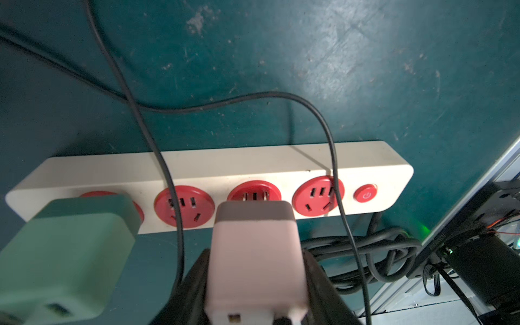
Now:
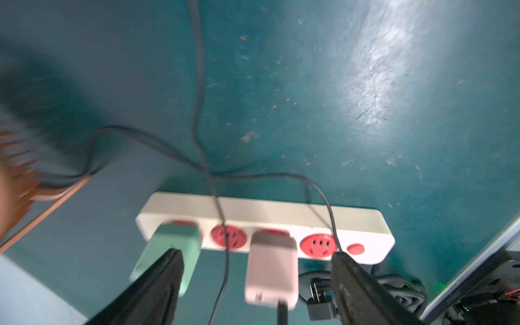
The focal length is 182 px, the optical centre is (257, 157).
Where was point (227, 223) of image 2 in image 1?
[177, 184]
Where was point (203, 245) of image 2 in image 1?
[142, 228]
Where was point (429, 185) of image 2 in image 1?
[444, 102]
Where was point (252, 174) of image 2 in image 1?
[211, 101]
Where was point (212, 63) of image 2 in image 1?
out of view
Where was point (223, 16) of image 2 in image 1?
out of view
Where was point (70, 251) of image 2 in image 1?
out of view
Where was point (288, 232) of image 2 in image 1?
[274, 186]
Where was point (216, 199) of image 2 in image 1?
[158, 153]
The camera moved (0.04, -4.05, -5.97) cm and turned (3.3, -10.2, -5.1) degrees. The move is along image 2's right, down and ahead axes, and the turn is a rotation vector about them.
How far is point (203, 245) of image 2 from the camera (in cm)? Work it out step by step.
In image 1: (142, 228)
Lens distortion: small, but non-square pixels can throw off triangulation
Estimated depth ≈ 19.4 cm
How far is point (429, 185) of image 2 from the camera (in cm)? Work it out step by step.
In image 1: (444, 102)
Lens distortion: small
Without the rotation = (444, 102) rotated by (-3.3, 10.2, 5.1) degrees = (528, 123)
Parallax in x = 528 − 429 = 99 px
Pixels from centre = 528 − 257 = 271 px
Depth = (focal length × move right − pixels from centre × move ahead) ÷ parallax = (182 × 0.04 − 271 × (-5.97)) ÷ 99 = (7.28 − (-1617.87)) ÷ 99 = 1625.15 ÷ 99 = 16.4 cm
